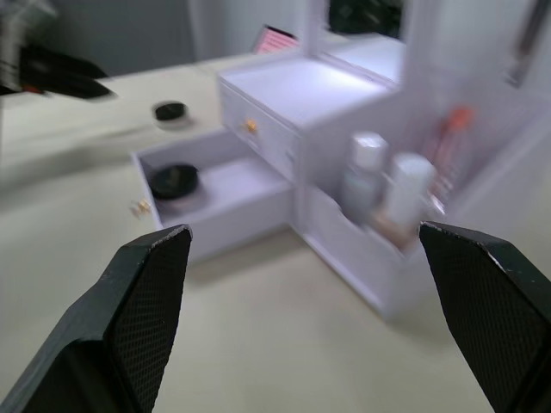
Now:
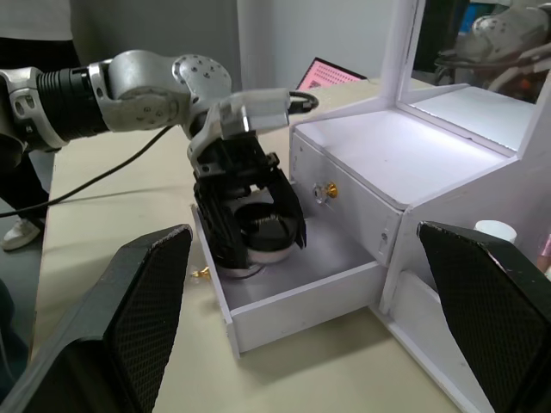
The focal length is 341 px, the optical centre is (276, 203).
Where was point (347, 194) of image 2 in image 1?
[263, 128]
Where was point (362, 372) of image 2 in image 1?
[282, 272]
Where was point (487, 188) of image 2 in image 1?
[374, 114]
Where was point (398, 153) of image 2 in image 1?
[306, 92]
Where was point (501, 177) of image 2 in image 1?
[385, 105]
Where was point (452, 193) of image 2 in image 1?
[341, 117]
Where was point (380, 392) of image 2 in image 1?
[295, 285]
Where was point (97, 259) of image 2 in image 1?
[47, 208]
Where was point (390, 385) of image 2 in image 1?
[304, 279]
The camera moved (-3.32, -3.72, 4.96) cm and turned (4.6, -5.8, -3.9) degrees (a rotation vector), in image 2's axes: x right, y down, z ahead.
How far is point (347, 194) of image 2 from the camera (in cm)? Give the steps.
Match in image 1: (263, 128)
Lens distortion: small
Corrected for the turn = (263, 128) rotated by (-4.6, 5.8, 3.9) degrees = (302, 157)
Shift in x = 302 - 347 = -45 px
Pixels from centre = 302 - 276 = 26 px
Depth = (focal length × move right - pixels from centre × move ahead) / shift = (341 × (-3.32) - 26 × 4.96) / (-45) = (-1132.12 - 128.96) / (-45) = -1261.08 / (-45) = 28.0 cm
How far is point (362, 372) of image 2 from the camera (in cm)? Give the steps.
Match in image 1: (282, 272)
Lens distortion: small
Corrected for the turn = (282, 272) rotated by (-4.6, 5.8, 3.9) degrees = (311, 303)
Shift in y = 303 - 372 = -69 px
Pixels from centre = 303 - 203 = 100 px
Depth = (focal length × move down - pixels from centre × move ahead) / shift = (341 × (-3.72) - 100 × 4.96) / (-69) = (-1268.52 - 496) / (-69) = -1764.52 / (-69) = 25.6 cm
